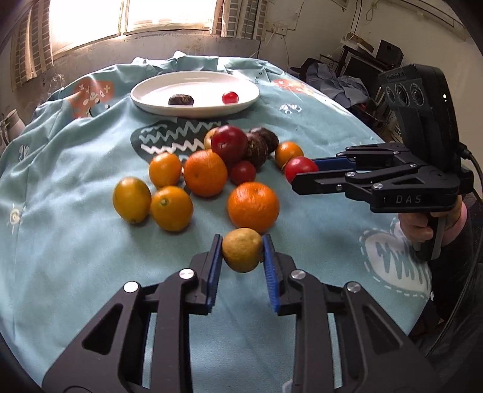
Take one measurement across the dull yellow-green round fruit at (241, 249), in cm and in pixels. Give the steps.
Real size: about 2.8 cm
Endpoints: (241, 227), (243, 273)
Apparent size = sqrt((243 - 241)^2 + (273 - 227)^2) = 46 px
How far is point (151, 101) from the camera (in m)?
0.30
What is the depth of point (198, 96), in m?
0.34
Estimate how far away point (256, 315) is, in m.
0.12
